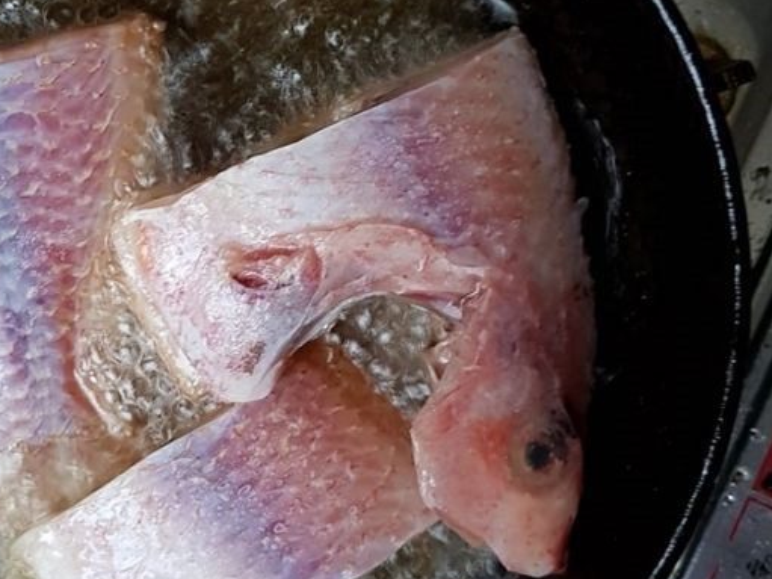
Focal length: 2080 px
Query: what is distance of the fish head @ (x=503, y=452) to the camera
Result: 0.516 m
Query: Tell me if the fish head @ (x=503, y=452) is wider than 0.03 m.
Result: yes
